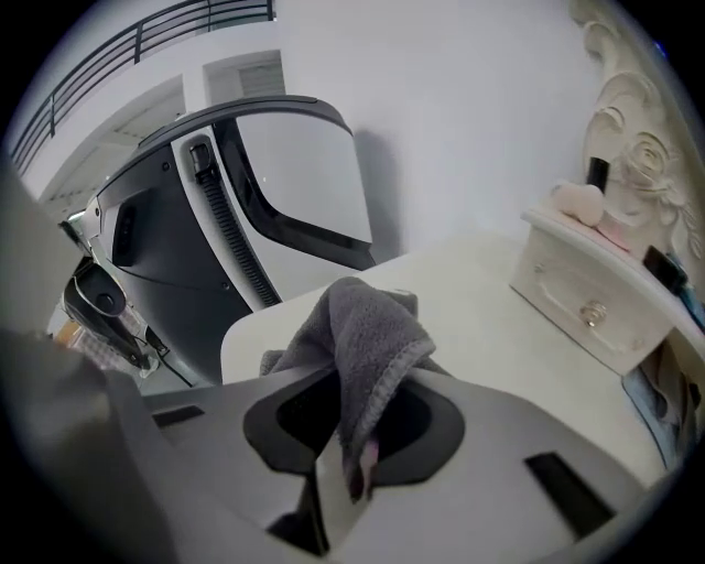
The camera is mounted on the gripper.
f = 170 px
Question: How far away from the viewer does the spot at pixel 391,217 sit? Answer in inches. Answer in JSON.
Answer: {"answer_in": 21.0}

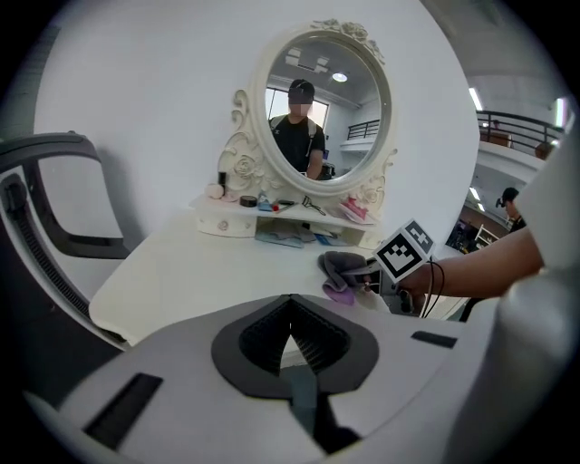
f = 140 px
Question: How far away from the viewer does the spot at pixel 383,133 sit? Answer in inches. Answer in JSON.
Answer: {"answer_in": 15.9}

